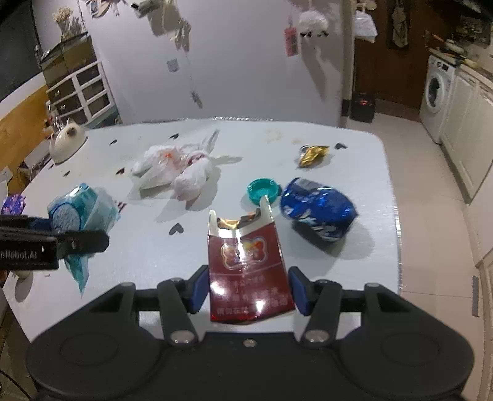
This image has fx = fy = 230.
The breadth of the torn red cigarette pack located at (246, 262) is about 0.043 m.
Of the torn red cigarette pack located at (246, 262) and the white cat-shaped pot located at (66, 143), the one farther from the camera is the white cat-shaped pot.
